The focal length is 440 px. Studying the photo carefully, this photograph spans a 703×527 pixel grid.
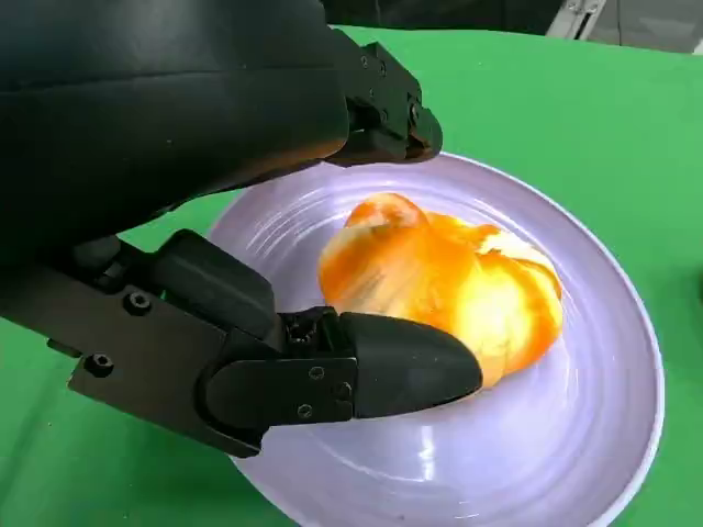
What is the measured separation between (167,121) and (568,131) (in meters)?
0.331

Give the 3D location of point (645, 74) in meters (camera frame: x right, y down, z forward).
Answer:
(0.270, -0.181, 0.402)

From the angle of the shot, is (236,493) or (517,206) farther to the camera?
(517,206)

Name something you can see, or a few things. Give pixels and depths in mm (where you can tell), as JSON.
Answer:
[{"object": "plate", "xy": [560, 440], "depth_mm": 168}, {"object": "bread", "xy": [450, 286]}]

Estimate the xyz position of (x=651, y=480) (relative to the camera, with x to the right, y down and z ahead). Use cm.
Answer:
(11.5, 8.5, 16.8)

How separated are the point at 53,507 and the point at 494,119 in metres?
0.330

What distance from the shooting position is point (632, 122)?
34.2 centimetres

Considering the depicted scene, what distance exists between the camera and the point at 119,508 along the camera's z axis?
0.464ft

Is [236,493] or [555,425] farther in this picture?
[555,425]

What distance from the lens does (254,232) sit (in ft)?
0.671

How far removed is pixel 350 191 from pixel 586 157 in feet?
0.592

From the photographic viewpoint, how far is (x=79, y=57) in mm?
54

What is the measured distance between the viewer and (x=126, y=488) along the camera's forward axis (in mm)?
145

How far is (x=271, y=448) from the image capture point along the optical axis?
0.150 meters

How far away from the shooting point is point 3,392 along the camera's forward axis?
0.160 metres

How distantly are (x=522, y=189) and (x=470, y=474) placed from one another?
148 mm

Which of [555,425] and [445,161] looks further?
[445,161]

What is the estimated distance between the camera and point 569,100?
13.87 inches
